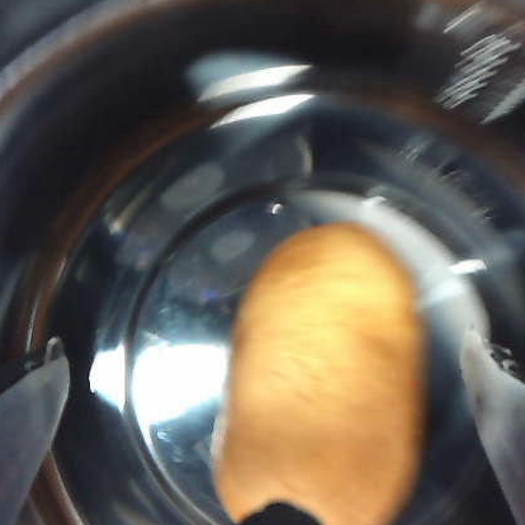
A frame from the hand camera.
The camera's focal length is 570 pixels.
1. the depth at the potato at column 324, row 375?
14.3 centimeters
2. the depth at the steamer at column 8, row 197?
16.0 centimeters
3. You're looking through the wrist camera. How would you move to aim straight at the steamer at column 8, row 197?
7.3 centimeters to the left, 2.7 centimeters up
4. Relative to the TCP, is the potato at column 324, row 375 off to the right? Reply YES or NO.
YES
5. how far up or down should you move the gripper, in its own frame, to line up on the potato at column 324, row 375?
1.0 centimeters down
